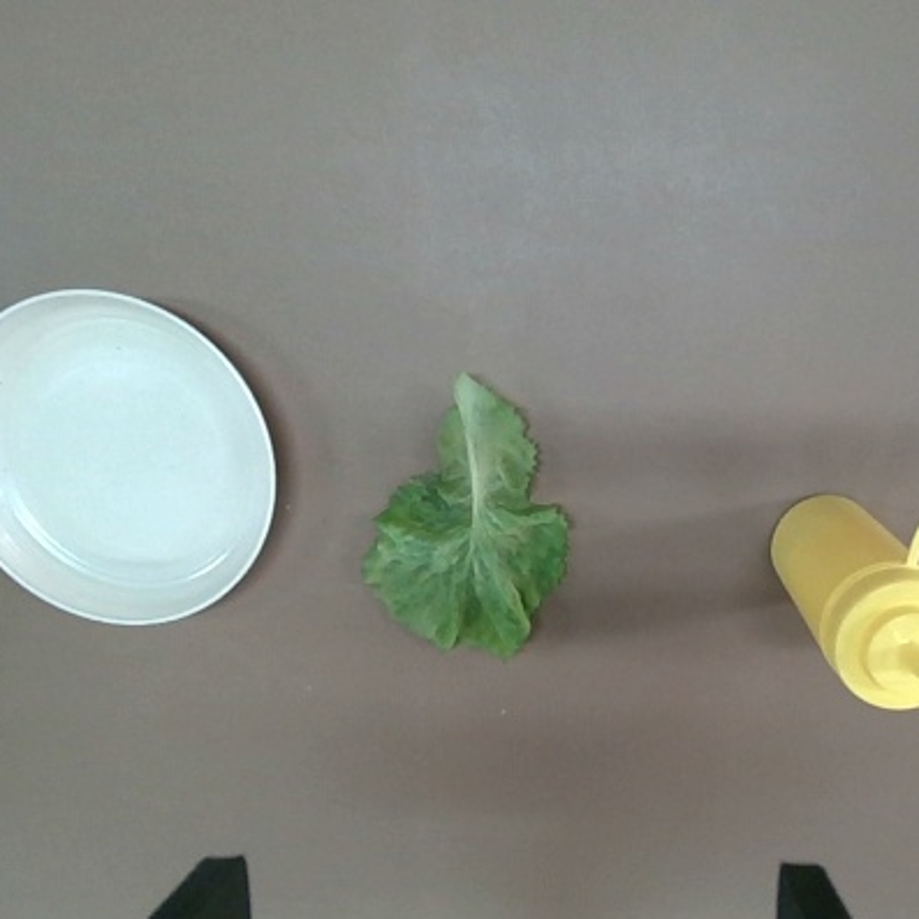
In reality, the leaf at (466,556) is 11.1 centimeters wide.
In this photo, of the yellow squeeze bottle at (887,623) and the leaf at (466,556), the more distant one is the leaf.
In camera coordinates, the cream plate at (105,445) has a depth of 53.7 centimeters.
